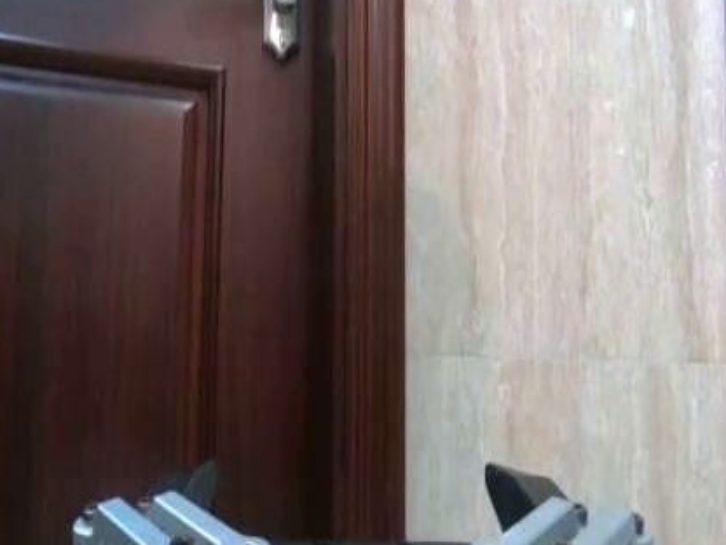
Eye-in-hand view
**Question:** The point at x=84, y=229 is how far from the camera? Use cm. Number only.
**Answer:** 61.7

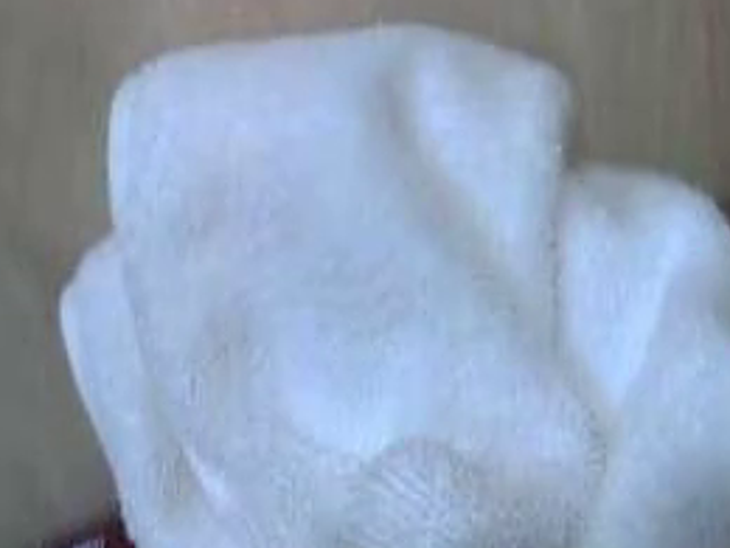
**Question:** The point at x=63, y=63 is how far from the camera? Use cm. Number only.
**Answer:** 24.5

